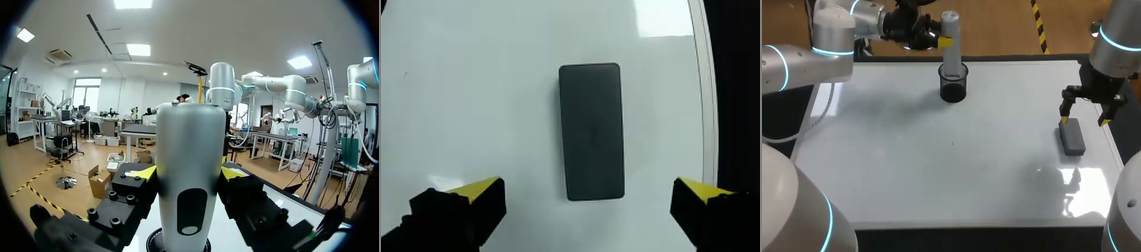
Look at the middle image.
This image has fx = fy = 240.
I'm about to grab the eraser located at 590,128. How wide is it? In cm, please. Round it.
Somewhere near 5 cm.
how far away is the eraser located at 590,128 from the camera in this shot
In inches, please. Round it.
7 in or so.
